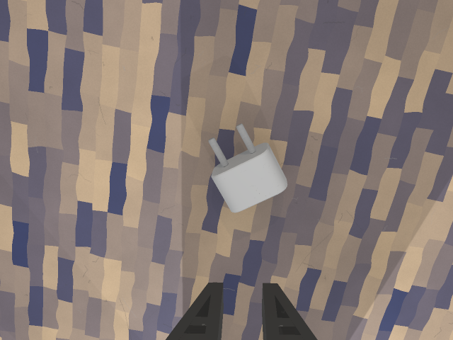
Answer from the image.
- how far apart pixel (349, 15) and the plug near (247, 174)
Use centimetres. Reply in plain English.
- Going straight from pixel (349, 15) to the plug near (247, 174) covers 10.8 cm.
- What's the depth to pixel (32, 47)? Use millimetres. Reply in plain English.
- In this image, the depth of pixel (32, 47) is roughly 243 mm.
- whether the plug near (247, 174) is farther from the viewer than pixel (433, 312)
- nope
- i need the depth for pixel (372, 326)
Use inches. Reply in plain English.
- The estimated depth of pixel (372, 326) from the camera is 11.5 in.
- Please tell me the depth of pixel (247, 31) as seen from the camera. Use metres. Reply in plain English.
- The camera sees pixel (247, 31) at a depth of 0.230 m.
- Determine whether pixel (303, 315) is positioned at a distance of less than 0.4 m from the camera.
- yep
